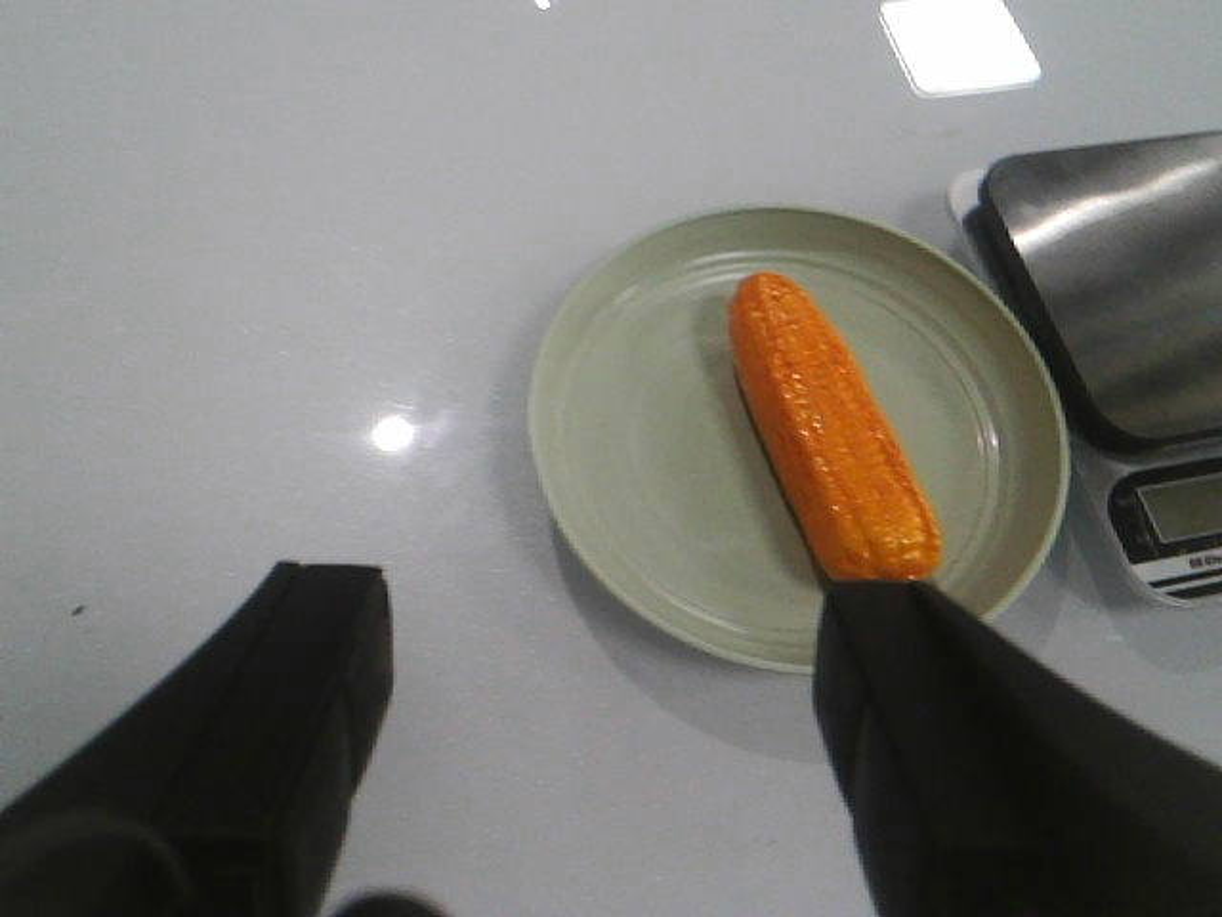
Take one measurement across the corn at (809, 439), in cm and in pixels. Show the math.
Physical span: about 4.2 cm
Opposite edges: (771, 459), (878, 406)
Span in the image = sqrt((878 - 771)^2 + (459 - 406)^2) = 119 px
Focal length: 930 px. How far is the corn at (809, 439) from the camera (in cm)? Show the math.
Depth = focal length * physical span / span in the image = 930 * 4.2 / 119 = 32.8 cm
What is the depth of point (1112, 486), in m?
0.340
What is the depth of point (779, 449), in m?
0.332
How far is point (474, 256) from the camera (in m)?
0.412
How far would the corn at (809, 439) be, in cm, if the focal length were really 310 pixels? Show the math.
Depth = focal length * physical span / span in the image = 310 * 4.2 / 119 = 10.9 cm
